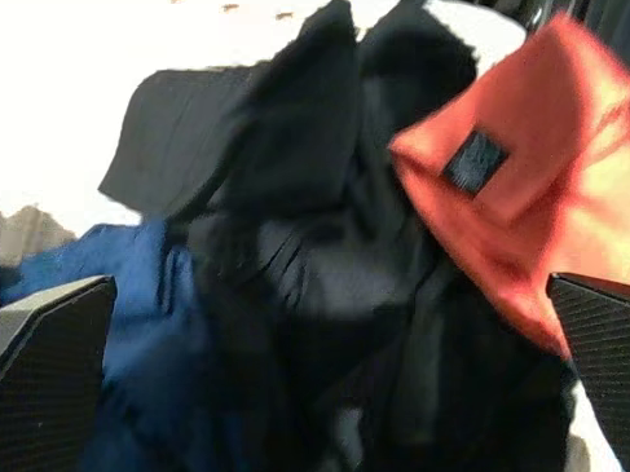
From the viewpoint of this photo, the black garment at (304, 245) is 8 inches away.
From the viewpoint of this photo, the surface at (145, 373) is 7 inches away.
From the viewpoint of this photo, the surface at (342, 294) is 7 inches away.
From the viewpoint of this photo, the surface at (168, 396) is 7 inches away.
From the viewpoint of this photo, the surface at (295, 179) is 8 inches away.
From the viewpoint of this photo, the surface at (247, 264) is 8 inches away.
